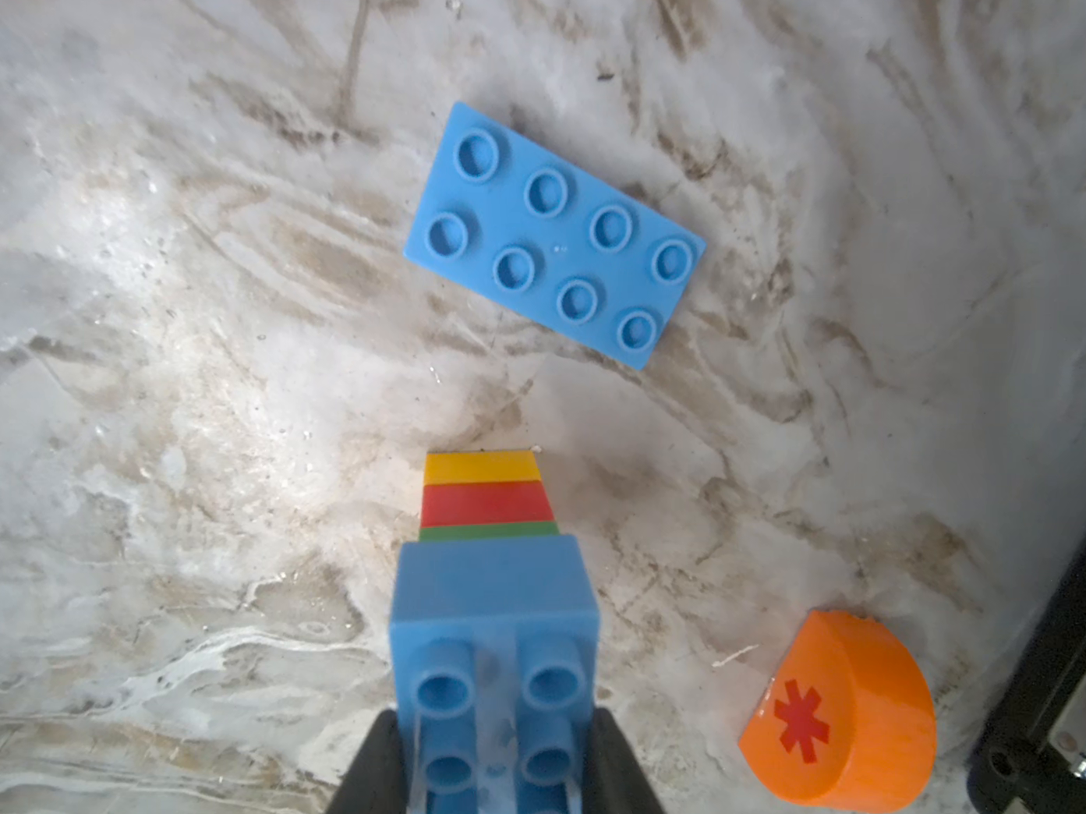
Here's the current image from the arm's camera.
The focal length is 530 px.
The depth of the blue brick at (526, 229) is 11.7 cm.
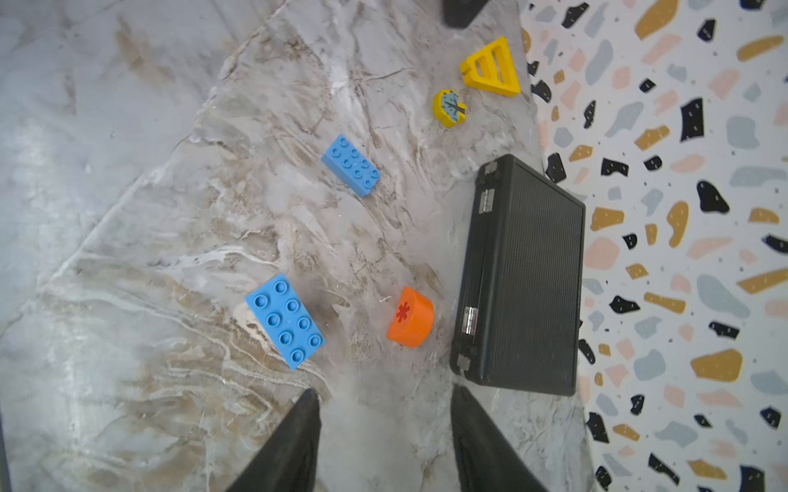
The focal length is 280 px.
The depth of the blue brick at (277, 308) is 21.0 cm.
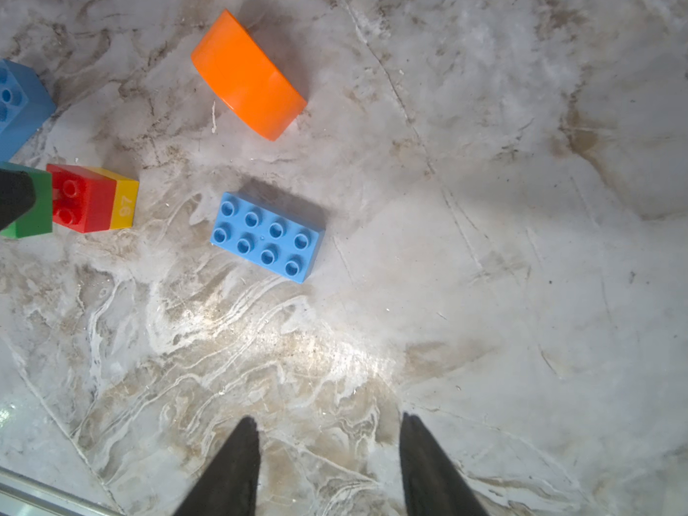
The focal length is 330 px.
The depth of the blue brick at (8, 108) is 22.0 cm.
